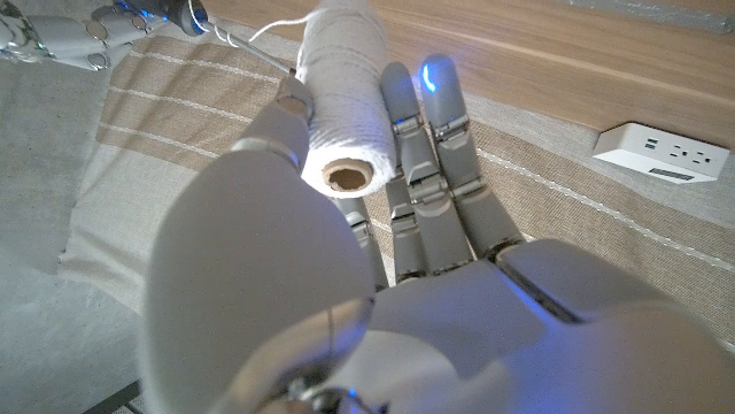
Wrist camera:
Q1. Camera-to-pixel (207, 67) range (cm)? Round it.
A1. 70

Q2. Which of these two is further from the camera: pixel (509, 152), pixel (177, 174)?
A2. pixel (177, 174)

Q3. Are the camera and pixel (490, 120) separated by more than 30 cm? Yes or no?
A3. Yes.

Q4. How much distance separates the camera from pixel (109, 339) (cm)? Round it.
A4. 112

